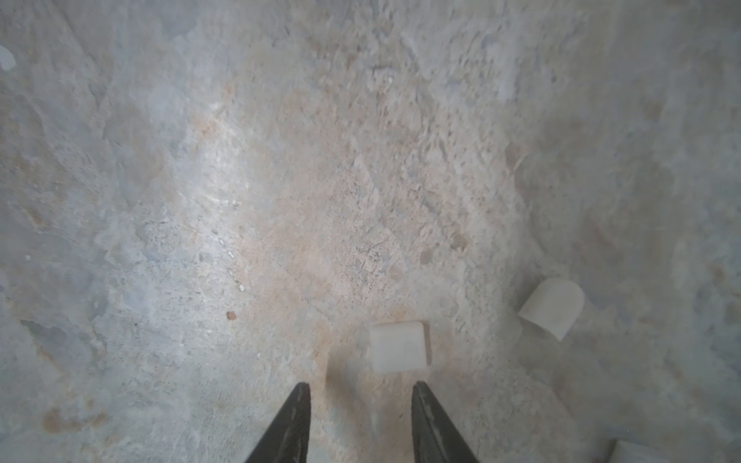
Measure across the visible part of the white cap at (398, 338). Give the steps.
True span ≈ 1.9 cm
Edge pixels: (397, 321), (402, 371)
Apparent span = √((402 − 397)² + (371 − 321)²) = 50 px
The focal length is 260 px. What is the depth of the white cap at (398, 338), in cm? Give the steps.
Depth = focal length × true span ÷ apparent span = 260 × 1.9 ÷ 50 = 9.9 cm
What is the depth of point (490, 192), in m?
0.100
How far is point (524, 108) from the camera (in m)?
0.096
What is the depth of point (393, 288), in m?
0.105
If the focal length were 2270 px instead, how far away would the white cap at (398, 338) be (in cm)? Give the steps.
Depth = focal length × true span ÷ apparent span = 2270 × 1.9 ÷ 50 = 86.3 cm
